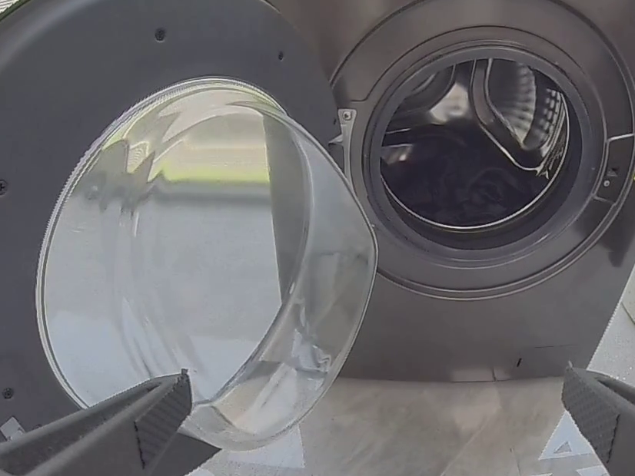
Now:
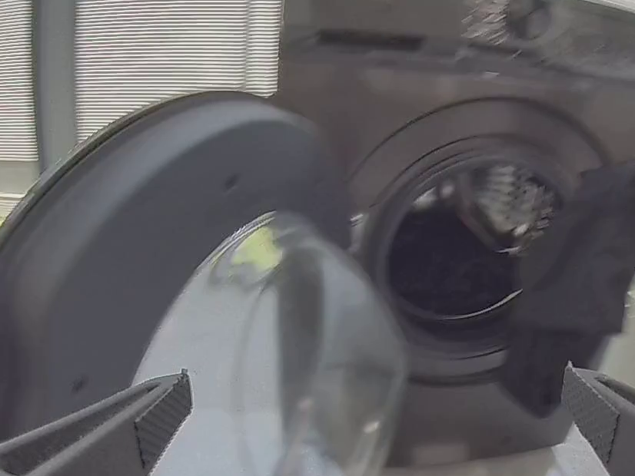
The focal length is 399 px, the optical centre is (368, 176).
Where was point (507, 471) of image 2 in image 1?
[517, 395]
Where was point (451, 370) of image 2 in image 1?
[455, 281]
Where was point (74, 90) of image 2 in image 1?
hidden
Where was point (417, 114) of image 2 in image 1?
[402, 3]
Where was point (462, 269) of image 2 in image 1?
[472, 180]
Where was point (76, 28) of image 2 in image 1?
out of view
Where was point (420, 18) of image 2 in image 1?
out of view
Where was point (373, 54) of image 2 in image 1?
out of view
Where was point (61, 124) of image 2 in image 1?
hidden
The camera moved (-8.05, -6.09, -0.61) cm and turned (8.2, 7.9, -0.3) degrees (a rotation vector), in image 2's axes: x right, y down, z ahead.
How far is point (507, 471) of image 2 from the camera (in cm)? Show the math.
Same point in image 1: (517, 395)
Lens distortion: too large to triangulate
Depth: about 65.1 cm
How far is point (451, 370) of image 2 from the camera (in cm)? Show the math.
Same point in image 1: (455, 281)
Lens distortion: too large to triangulate
Depth: about 59.2 cm
